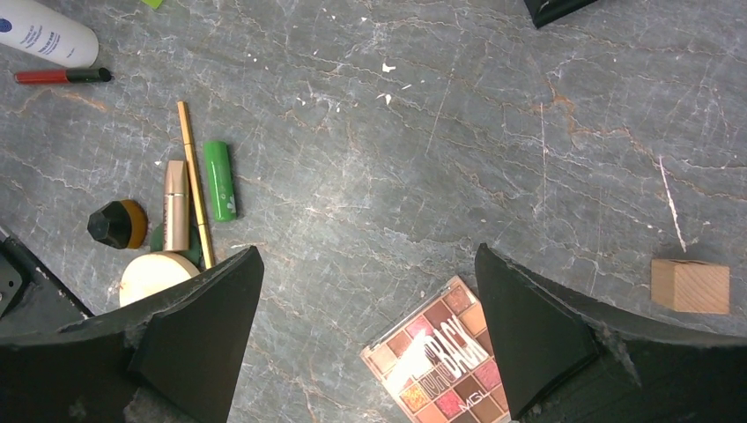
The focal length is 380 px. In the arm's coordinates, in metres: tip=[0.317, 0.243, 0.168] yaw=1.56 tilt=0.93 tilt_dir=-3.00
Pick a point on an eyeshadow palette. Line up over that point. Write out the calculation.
Eyeshadow palette: pixel (429, 360)
Where the gripper would land: (408, 239)
Offset right in the image ≈ 0.017 m
Offset up in the image ≈ -0.093 m
Image right, in the arm's axes = (cos(yaw), sin(yaw)) = (cos(1.56), sin(1.56)) = (0.011, 1.000)
Image up, in the arm's axes = (-sin(yaw), cos(yaw)) = (-1.000, 0.011)
Move = offset right * image right + offset up * image up = 0.017 * (0.011, 1.000) + (-0.093) * (-1.000, 0.011) = (0.093, 0.016) m
Target = tip + move = (0.317, 0.243) + (0.093, 0.016) = (0.410, 0.259) m
Distance to move = sqrt(0.093^2 + 0.016^2) = 0.094 m
Already lined up (within 0.02 m)? 0.094 >= 0.02, so no
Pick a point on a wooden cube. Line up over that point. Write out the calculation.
Wooden cube: pixel (688, 282)
Where the gripper would land: (408, 239)
Offset right in the image ≈ 0.180 m
Offset up in the image ≈ -0.024 m
Image right, in the arm's axes = (cos(yaw), sin(yaw)) = (cos(1.56), sin(1.56)) = (0.011, 1.000)
Image up, in the arm's axes = (-sin(yaw), cos(yaw)) = (-1.000, 0.011)
Move = offset right * image right + offset up * image up = 0.180 * (0.011, 1.000) + (-0.024) * (-1.000, 0.011) = (0.026, 0.180) m
Target = tip + move = (0.317, 0.243) + (0.026, 0.180) = (0.343, 0.423) m
Distance to move = sqrt(0.026^2 + 0.180^2) = 0.182 m
Already lined up (within 0.02 m)? 0.182 >= 0.02, so no
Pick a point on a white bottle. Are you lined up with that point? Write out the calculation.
White bottle: pixel (37, 31)
Where the gripper would land: (408, 239)
Offset right in the image ≈ -0.302 m
Offset up in the image ≈ 0.172 m
Image right, in the arm's axes = (cos(yaw), sin(yaw)) = (cos(1.56), sin(1.56)) = (0.011, 1.000)
Image up, in the arm's axes = (-sin(yaw), cos(yaw)) = (-1.000, 0.011)
Move = offset right * image right + offset up * image up = -0.302 * (0.011, 1.000) + 0.172 * (-1.000, 0.011) = (-0.175, -0.300) m
Target = tip + move = (0.317, 0.243) + (-0.175, -0.300) = (0.142, -0.057) m
Distance to move = sqrt((-0.175)^2 + (-0.300)^2) = 0.347 m
Lined up (within 0.02 m)? 0.347 >= 0.02, so no
